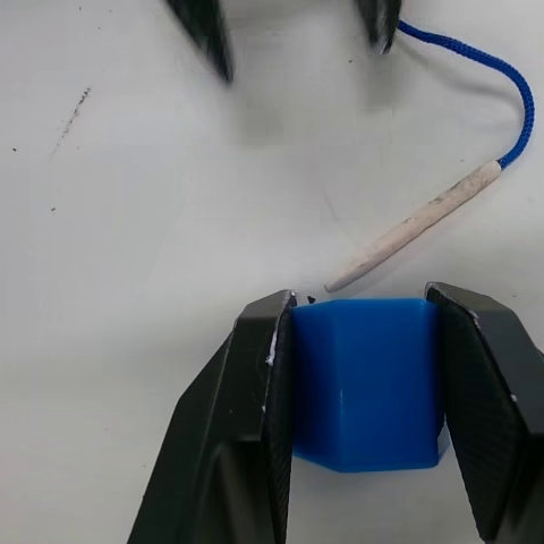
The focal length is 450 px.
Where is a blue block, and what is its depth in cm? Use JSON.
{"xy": [366, 354], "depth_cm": 7.8}
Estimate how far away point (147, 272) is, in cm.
10.6
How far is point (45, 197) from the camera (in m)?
0.112
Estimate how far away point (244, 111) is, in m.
0.116
